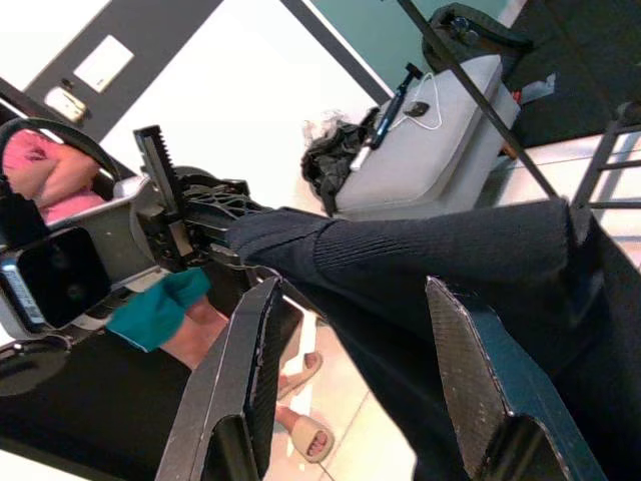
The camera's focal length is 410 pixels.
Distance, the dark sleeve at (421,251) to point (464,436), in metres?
0.047 m
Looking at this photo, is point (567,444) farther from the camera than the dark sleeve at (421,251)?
No
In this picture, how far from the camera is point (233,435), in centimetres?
6.7 cm
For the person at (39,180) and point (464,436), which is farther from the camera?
The person at (39,180)
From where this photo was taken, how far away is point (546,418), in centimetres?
6.4 cm
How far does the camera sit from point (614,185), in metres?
0.975 m
